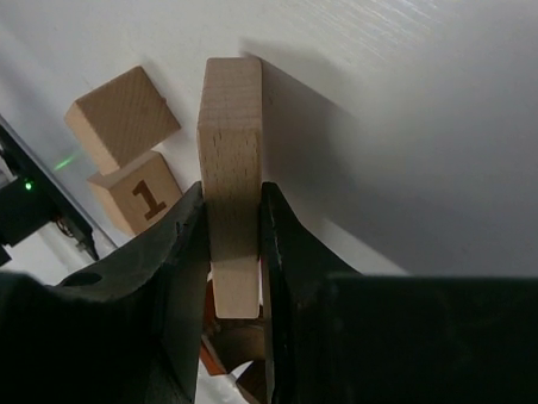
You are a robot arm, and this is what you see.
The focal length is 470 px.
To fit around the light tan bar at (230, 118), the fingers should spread 0.015 meters.
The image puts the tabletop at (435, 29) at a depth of 0.082 meters.
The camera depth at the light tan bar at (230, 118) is 0.110 meters.
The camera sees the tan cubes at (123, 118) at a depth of 0.174 meters.
